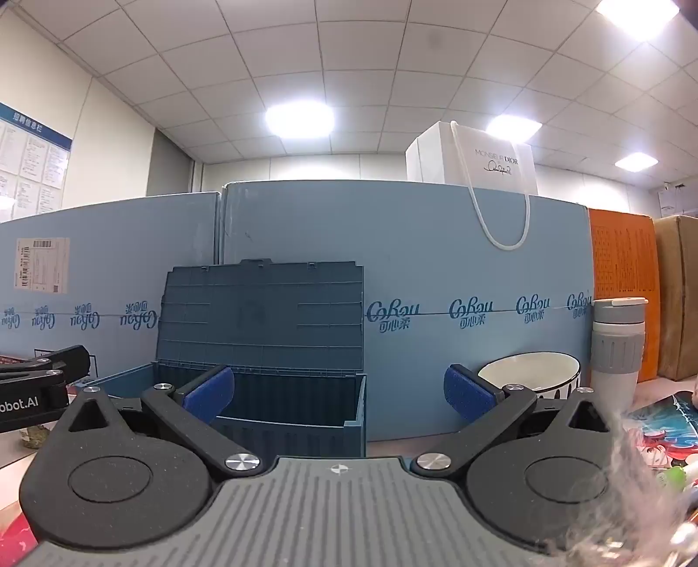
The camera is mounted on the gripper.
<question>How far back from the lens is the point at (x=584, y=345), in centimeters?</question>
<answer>33.5 cm</answer>
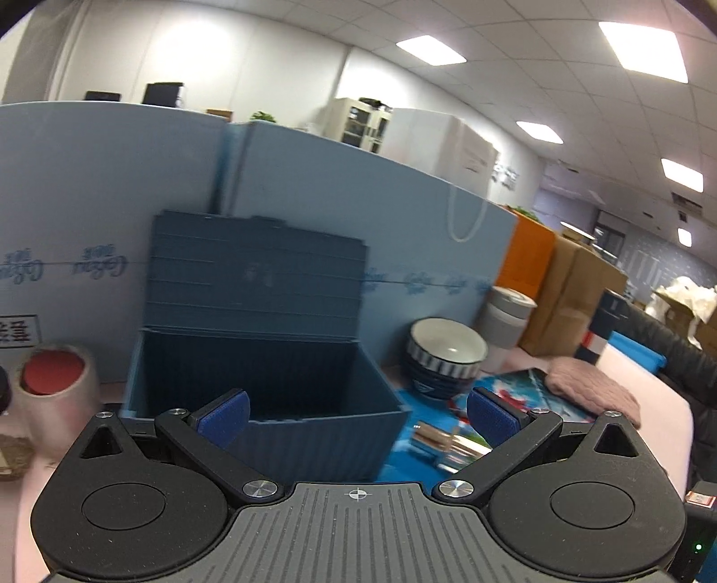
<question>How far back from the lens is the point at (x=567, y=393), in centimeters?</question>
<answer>53.2 cm</answer>
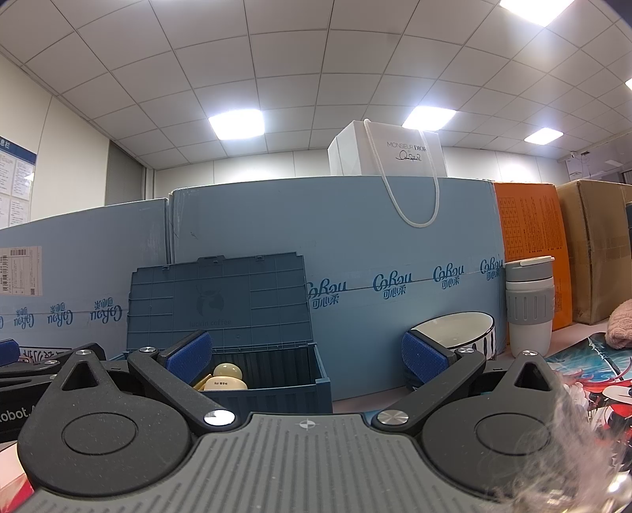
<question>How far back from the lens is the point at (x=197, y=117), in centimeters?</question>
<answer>278.4 cm</answer>
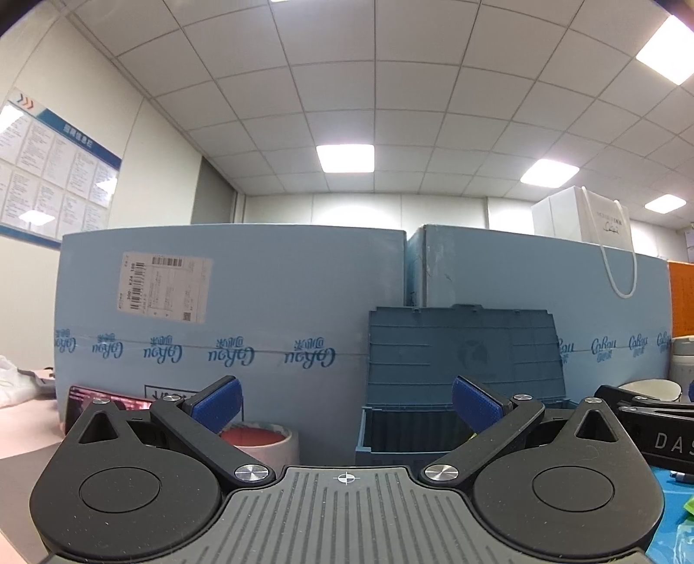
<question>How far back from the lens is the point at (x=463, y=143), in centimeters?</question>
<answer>278.2 cm</answer>
